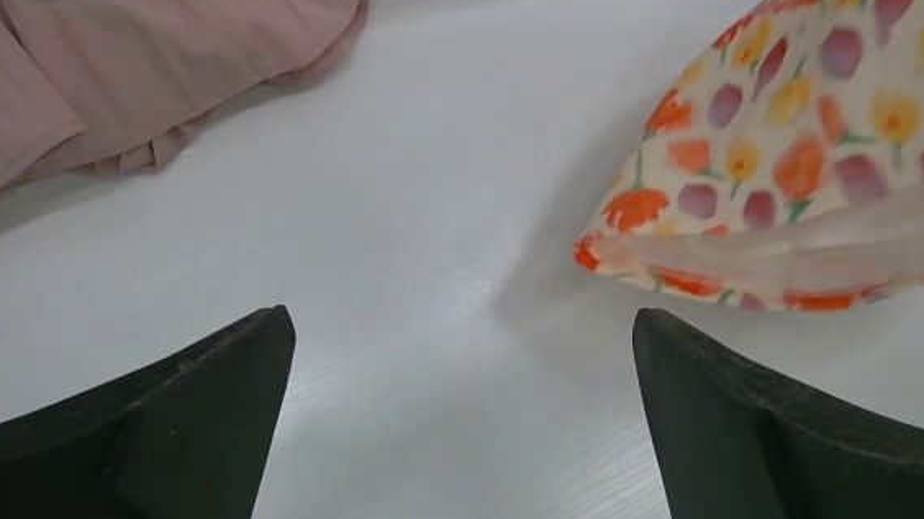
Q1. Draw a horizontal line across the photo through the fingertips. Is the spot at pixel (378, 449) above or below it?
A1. below

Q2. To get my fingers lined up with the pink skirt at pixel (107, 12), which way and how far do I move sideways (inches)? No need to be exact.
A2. left 7 inches

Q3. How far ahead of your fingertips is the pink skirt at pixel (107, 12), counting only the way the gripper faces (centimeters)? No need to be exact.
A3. 21 centimeters

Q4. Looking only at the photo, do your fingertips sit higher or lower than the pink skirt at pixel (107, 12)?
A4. lower

